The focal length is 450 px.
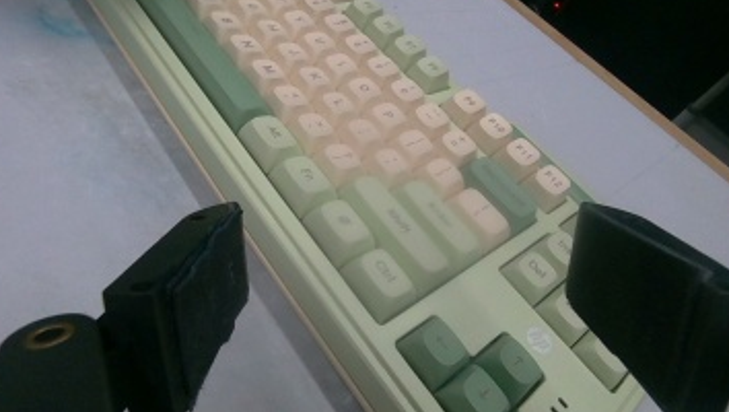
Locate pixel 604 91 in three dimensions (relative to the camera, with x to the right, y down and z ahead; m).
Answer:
(0.216, -0.103, 0.399)

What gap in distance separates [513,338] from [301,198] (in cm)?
8.8

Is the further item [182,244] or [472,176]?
[472,176]

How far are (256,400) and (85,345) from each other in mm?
86

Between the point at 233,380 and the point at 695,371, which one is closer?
the point at 695,371

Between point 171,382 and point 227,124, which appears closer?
point 171,382

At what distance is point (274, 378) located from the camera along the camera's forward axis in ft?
0.469

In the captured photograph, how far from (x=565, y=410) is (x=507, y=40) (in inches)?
13.44

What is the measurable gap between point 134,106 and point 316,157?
0.088m

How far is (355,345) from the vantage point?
0.138m

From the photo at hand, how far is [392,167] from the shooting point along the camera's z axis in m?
0.182

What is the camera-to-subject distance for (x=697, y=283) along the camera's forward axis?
67 millimetres

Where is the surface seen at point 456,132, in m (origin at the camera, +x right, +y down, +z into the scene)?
(0.042, -0.034, 0.207)

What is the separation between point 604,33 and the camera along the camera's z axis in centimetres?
162.8

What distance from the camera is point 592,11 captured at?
1.666 metres

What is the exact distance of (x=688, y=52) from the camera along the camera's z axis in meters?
1.391

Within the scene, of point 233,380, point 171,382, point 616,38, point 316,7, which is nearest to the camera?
point 171,382

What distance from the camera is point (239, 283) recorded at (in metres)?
0.094

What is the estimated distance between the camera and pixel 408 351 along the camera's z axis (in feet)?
0.455

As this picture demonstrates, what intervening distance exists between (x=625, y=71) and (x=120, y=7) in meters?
1.754

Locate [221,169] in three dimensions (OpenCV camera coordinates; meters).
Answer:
(-0.054, -0.014, 0.171)

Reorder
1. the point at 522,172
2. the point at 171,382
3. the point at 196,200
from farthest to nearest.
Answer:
the point at 522,172, the point at 196,200, the point at 171,382

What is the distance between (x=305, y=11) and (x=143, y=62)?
90 mm
